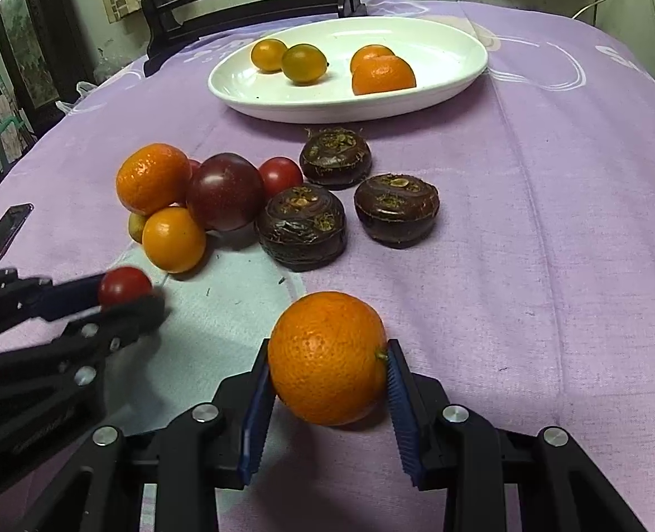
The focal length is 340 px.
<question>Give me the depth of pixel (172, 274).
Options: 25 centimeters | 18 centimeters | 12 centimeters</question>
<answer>18 centimeters</answer>
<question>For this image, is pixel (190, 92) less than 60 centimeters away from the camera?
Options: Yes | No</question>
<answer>Yes</answer>
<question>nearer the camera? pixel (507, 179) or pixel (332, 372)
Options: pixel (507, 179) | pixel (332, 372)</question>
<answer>pixel (332, 372)</answer>
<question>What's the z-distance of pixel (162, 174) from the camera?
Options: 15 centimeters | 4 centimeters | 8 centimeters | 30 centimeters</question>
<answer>15 centimeters</answer>
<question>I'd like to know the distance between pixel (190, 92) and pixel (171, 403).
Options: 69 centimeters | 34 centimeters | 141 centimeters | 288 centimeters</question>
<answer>34 centimeters</answer>
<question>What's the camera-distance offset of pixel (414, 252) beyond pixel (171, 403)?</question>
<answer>3 centimeters</answer>
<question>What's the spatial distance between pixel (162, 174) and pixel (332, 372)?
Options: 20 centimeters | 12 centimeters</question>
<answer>12 centimeters</answer>
